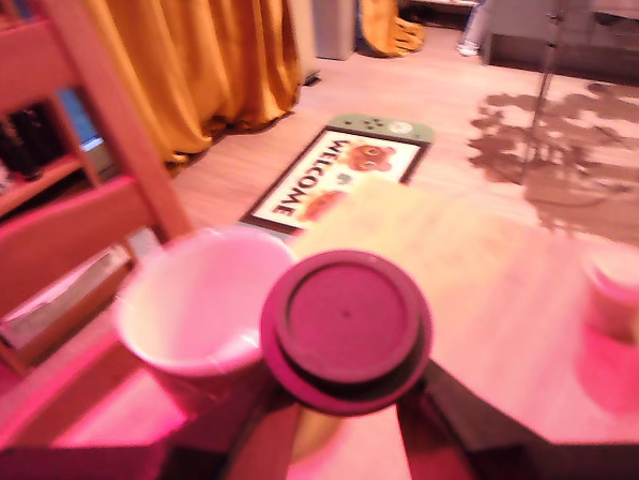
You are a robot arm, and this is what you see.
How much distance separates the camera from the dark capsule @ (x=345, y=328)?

Approximately 3.8 in.

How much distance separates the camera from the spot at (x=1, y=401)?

Approximately 42.3 in.

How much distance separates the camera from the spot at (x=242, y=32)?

Approximately 65.8 in.

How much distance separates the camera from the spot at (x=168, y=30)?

Approximately 58.1 in.

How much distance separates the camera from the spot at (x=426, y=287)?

Approximately 12.1 in.

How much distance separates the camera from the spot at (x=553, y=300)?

Approximately 11.3 in.

